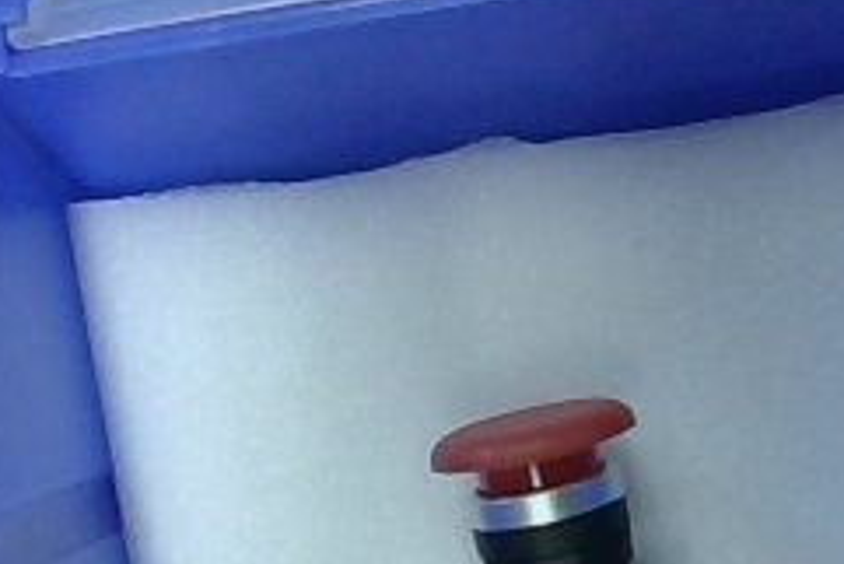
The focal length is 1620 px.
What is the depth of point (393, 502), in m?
0.321
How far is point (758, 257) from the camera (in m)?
0.313
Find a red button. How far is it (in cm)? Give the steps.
Location: (530, 450)
Opposite edges: (436, 469), (621, 432)
Apparent size = sqrt((621 - 436)^2 + (469 - 432)^2) = 189 px
Actual size ≈ 3.4 cm
Depth = focal length * actual size / apparent size = 1620 * 3.4 / 189 = 29.1 cm
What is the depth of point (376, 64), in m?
0.288
